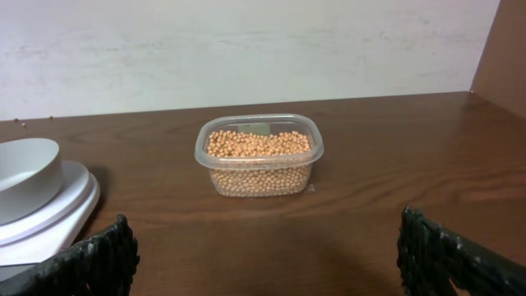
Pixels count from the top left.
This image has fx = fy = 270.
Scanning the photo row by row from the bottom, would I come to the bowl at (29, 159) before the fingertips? no
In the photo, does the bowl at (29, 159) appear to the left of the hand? yes
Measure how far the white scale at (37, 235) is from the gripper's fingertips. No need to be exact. ~31 cm
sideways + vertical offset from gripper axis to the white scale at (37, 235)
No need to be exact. 24 cm left, 13 cm down
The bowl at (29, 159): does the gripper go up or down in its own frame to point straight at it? down
